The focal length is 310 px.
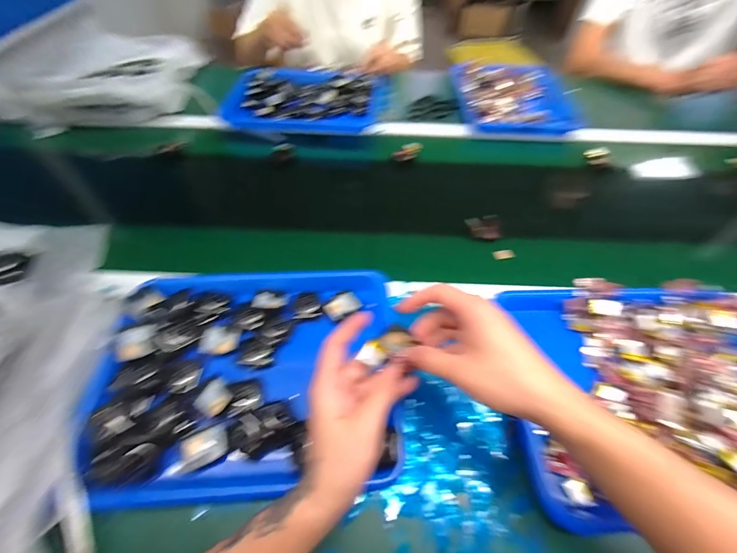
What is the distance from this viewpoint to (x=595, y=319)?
0.403 meters

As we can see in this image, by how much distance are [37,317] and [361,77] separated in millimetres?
736

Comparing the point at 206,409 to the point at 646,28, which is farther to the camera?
the point at 646,28

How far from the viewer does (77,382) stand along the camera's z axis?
0.329 meters

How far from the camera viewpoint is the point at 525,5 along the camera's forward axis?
1945mm

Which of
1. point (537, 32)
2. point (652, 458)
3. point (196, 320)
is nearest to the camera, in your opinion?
point (652, 458)

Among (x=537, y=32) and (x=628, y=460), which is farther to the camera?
(x=537, y=32)

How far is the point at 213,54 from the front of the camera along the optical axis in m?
1.305

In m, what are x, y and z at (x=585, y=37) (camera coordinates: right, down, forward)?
(0.610, -0.671, 0.885)

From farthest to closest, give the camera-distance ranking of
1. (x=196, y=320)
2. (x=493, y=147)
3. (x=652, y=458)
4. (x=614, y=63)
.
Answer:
(x=614, y=63) → (x=493, y=147) → (x=196, y=320) → (x=652, y=458)

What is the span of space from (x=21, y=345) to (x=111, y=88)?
0.606 meters

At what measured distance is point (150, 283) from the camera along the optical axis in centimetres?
41.3

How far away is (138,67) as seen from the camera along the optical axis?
674 mm

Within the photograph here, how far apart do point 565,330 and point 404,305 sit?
252mm

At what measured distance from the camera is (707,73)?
2.255 ft

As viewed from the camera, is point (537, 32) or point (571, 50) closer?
point (571, 50)

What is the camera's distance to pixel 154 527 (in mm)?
300

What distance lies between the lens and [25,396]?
0.284 meters

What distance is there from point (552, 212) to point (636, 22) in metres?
0.605

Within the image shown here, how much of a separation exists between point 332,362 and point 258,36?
82.2cm

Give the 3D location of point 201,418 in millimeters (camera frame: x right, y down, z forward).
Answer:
(-180, 153, 339)

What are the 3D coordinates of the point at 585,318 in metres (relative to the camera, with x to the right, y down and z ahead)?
(0.280, 0.054, 0.406)

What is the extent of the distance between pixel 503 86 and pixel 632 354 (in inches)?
27.30
